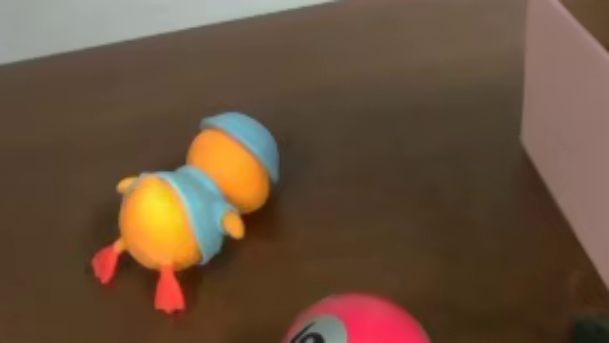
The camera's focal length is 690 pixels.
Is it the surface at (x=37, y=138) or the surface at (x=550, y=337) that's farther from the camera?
The surface at (x=37, y=138)

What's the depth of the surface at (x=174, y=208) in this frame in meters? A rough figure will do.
Around 0.33 m

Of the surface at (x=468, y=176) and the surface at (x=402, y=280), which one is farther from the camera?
The surface at (x=468, y=176)

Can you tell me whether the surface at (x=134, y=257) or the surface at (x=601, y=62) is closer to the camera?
The surface at (x=601, y=62)

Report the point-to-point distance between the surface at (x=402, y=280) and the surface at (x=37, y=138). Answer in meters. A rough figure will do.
Around 0.30 m

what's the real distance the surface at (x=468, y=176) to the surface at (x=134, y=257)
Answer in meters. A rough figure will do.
Around 0.19 m

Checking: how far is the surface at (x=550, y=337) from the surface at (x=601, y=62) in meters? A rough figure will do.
Around 0.11 m

